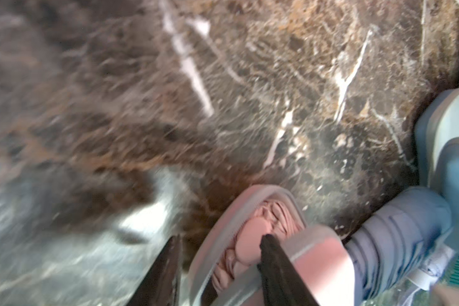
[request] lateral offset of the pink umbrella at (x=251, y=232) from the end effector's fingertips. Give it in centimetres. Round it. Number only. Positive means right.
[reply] 2
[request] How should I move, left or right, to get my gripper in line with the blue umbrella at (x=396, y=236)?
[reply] right
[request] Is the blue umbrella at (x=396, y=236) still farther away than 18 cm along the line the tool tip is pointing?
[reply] nope
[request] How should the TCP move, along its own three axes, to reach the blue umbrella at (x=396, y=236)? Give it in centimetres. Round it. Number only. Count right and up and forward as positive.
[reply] (17, -9, 7)
